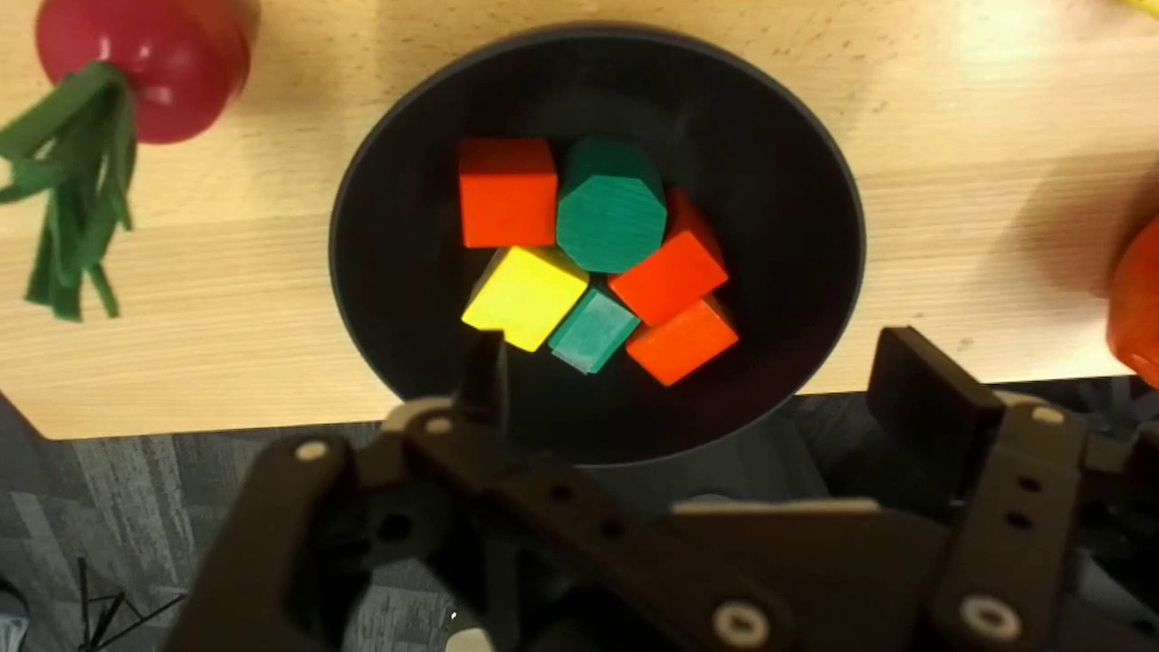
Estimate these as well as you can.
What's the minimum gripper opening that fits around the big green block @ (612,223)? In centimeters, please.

Roughly 3.6 cm.

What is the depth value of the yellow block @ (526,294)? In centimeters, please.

Roughly 24.7 cm.

